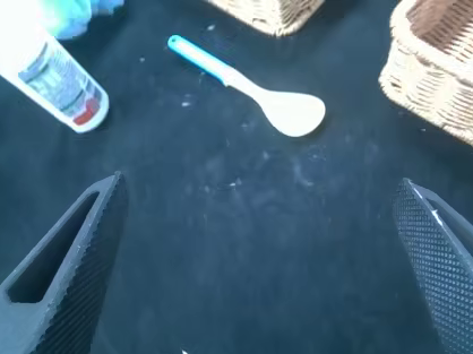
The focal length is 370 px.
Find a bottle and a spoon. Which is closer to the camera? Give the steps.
Bottle: pixel (15, 45), depth ≈ 27.9 cm
Spoon: pixel (294, 111), depth ≈ 32.1 cm
Depths: 27.9 < 32.1
Closer to the camera: bottle
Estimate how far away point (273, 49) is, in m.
0.355
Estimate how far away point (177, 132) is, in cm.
35.3
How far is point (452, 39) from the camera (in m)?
0.306
